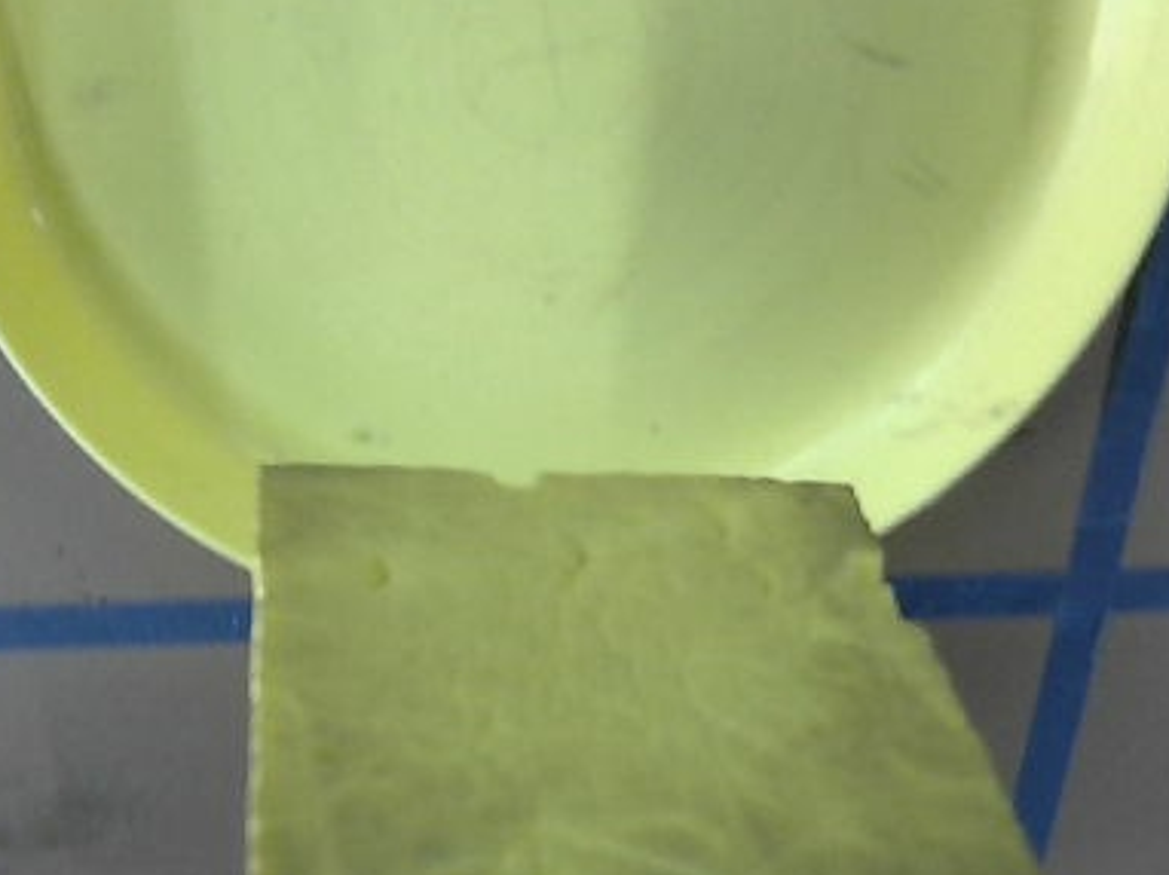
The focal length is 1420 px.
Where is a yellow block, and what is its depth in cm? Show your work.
Location: (604, 833)
Opposite edges: (249, 864), (1035, 864)
Size in the image = 1035 - 249 = 786 px
True size ≈ 6.1 cm
Depth = focal length · true size / size in the image = 1420 · 6.1 / 786 = 11.0 cm
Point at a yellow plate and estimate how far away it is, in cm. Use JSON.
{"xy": [543, 99], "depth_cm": 21.0}
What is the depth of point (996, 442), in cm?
22.7
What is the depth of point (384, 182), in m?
0.21
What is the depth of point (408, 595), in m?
0.13
